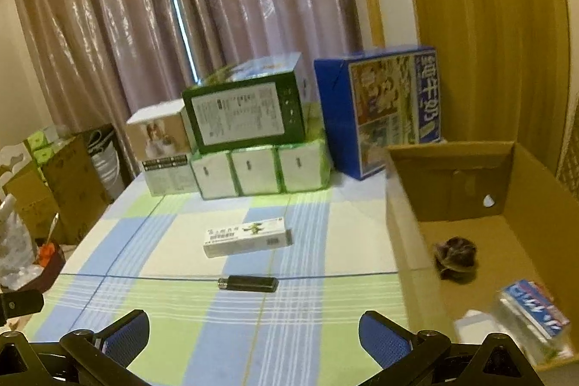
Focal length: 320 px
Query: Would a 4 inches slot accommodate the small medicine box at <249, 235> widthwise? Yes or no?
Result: Yes
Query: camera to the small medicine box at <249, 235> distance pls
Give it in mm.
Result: 474 millimeters
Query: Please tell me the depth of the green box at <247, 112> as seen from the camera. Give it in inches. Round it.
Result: 20 inches
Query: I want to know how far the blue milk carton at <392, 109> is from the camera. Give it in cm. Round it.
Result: 53 centimeters
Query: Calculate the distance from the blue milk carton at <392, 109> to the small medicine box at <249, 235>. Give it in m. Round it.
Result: 0.36 meters
